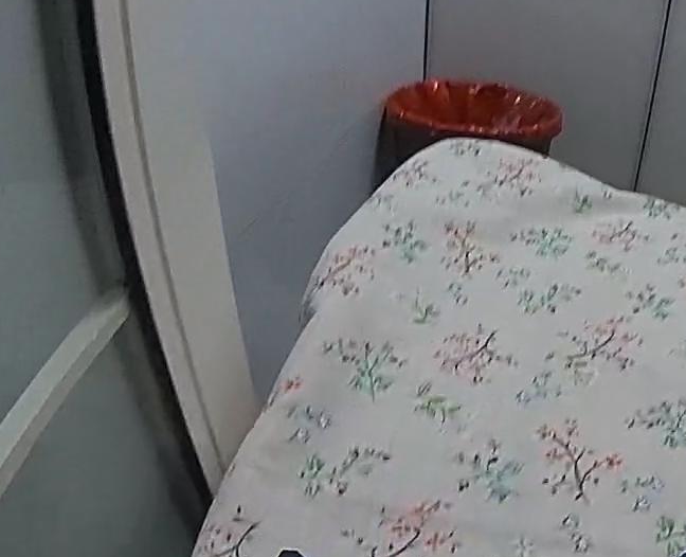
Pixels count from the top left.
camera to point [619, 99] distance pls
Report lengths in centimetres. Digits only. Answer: 101.0
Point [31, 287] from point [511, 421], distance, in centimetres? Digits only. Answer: 27.9
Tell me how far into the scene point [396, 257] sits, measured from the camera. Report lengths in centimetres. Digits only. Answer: 49.6
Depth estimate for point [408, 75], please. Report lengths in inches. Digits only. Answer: 41.4
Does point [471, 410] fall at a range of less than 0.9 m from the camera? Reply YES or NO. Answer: YES.
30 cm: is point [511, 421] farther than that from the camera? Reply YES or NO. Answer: YES.
